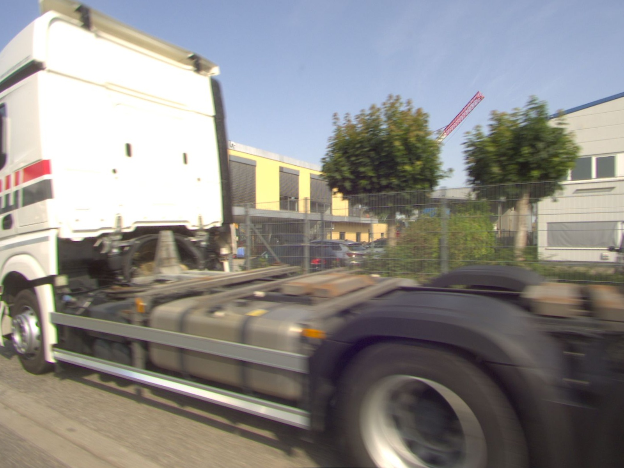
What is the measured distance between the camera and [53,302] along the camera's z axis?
410cm

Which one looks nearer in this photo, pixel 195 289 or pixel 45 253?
pixel 195 289

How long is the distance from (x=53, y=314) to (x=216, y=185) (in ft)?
8.36

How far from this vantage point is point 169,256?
16.2ft

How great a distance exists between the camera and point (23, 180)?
425cm

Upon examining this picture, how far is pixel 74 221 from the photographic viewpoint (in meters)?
4.12

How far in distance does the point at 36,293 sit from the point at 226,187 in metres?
2.61

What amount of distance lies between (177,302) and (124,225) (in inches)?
49.5

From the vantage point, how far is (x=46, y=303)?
408 centimetres

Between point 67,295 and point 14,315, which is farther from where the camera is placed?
point 14,315

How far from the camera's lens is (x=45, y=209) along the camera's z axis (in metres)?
4.01

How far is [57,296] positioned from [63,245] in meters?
0.53

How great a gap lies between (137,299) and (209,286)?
34.3 inches

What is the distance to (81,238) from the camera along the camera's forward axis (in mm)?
4214

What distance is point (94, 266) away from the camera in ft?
17.3

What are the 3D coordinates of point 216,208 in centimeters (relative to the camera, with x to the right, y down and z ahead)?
(-137, -35, 567)

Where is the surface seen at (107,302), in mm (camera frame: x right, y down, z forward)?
(-2057, 671, 3991)

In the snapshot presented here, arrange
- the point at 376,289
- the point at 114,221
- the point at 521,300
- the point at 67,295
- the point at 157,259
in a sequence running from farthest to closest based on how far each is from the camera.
1. the point at 157,259
2. the point at 114,221
3. the point at 67,295
4. the point at 376,289
5. the point at 521,300

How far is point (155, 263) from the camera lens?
5164 millimetres

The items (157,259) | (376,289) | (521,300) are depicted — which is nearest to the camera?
(521,300)

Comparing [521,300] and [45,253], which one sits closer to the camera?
[521,300]

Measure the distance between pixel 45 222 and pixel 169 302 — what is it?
4.87 feet

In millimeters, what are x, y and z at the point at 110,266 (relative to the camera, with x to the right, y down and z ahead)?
(-2619, 413, 5185)
